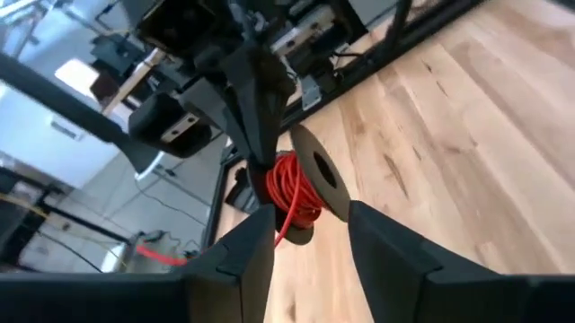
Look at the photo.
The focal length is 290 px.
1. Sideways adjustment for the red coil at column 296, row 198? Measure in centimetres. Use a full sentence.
The lateral shift required before the jaws line up with the red coil at column 296, row 198 is 0.6 cm to the left.
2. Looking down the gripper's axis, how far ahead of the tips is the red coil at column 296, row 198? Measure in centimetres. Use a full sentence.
To be level with the red coil at column 296, row 198, the gripper must still advance 5.1 cm.
